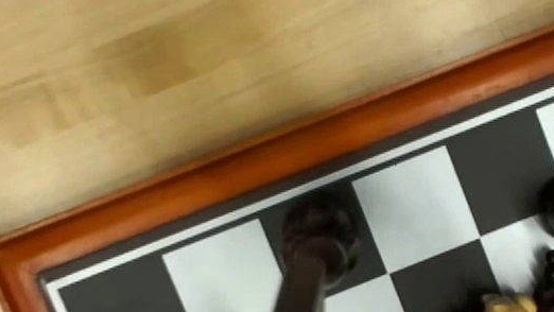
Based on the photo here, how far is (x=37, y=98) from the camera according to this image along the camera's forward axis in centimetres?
33.0

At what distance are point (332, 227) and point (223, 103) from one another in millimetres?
74

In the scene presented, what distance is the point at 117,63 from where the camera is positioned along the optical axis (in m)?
0.328

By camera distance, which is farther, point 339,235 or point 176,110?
point 176,110

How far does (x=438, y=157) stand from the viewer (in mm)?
302

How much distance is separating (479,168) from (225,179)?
0.327ft

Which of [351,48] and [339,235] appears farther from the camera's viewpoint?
[351,48]

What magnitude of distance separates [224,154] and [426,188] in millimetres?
81

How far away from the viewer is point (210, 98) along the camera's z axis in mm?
325

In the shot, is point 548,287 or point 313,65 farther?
point 313,65

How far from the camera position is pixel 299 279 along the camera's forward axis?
14.4cm

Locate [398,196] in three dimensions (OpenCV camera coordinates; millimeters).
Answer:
(48, 16, 303)

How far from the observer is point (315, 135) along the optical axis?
30.9cm

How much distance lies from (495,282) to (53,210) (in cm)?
17.9

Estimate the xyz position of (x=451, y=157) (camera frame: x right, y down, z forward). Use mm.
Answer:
(69, 0, 301)

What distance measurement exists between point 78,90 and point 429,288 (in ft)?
0.527

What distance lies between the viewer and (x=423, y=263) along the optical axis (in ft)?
0.991

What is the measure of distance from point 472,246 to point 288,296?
0.589ft

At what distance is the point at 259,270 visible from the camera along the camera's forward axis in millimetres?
307

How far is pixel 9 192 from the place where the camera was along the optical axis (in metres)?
0.330

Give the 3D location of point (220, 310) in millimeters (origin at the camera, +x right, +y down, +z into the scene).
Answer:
(-22, 61, 309)
